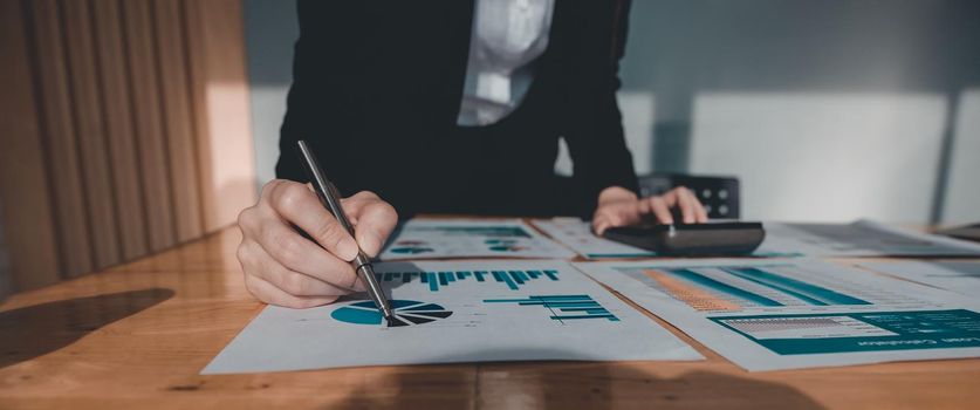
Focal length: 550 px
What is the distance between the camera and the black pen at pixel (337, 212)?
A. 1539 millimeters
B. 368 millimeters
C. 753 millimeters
B. 368 millimeters
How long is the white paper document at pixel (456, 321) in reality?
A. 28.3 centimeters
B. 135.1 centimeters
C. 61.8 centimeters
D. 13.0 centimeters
A. 28.3 centimeters
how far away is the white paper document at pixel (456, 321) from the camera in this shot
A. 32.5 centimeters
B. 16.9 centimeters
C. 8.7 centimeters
A. 32.5 centimeters
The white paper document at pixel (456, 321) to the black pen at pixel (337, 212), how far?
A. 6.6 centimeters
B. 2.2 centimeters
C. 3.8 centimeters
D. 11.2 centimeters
D. 11.2 centimeters
